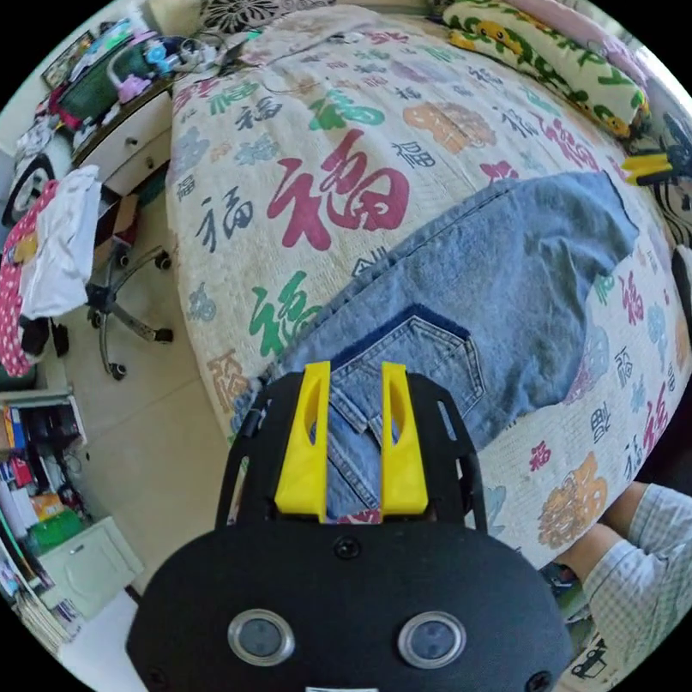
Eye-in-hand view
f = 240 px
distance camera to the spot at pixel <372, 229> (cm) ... 27
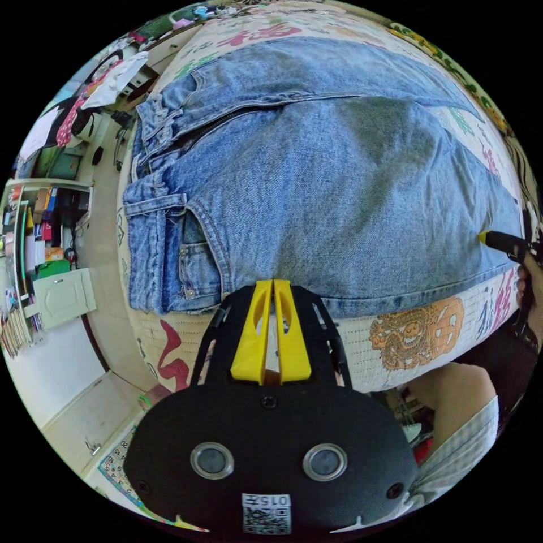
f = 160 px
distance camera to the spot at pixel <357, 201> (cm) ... 12
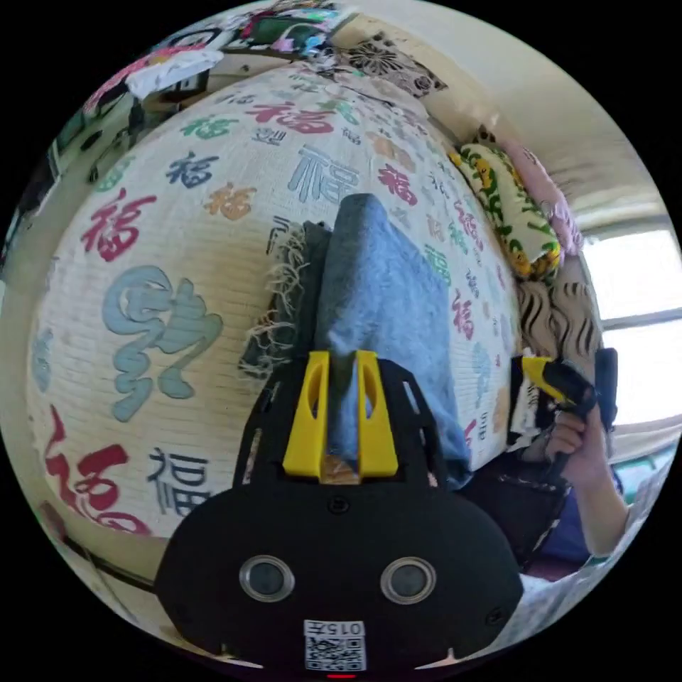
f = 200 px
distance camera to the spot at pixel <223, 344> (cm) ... 17
